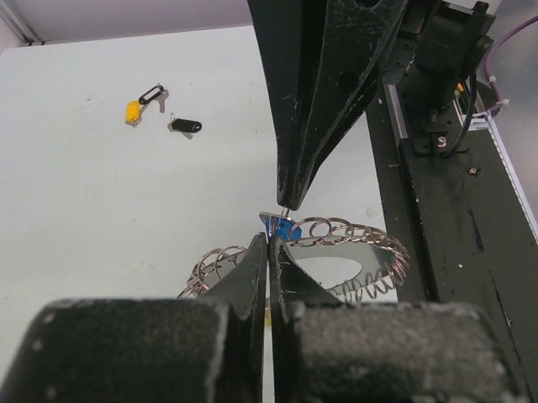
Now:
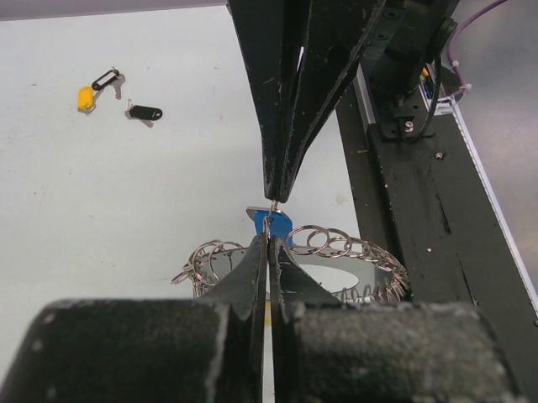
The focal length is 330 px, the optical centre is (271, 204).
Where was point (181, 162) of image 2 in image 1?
[217, 172]
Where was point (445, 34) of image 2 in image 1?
[480, 51]
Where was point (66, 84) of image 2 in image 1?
[116, 99]
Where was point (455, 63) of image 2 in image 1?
[491, 78]
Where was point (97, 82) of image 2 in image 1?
[143, 97]
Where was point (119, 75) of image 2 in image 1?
[164, 90]
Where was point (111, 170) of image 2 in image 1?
[153, 178]
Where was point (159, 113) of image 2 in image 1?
[198, 126]
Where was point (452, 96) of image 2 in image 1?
[488, 112]
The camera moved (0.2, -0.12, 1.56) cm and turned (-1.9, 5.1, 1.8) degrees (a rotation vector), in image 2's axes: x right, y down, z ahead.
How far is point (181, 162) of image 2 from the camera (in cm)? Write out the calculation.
Same point in image 1: (217, 172)
Lens distortion: small
Corrected for the turn = (217, 172) rotated by (1.9, -5.1, -1.8) degrees = (185, 162)
Disparity in x = 185 − 181 = 4 px, too small to triangulate
Estimated depth ≈ 44.0 cm
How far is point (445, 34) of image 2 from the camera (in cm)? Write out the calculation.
Same point in image 1: (480, 51)
Lens distortion: small
Corrected for the turn = (480, 51) rotated by (1.9, -5.1, -1.8) degrees = (439, 40)
Disparity in x = 439 − 445 = -6 px, too small to triangulate
Estimated depth ≈ 36.4 cm
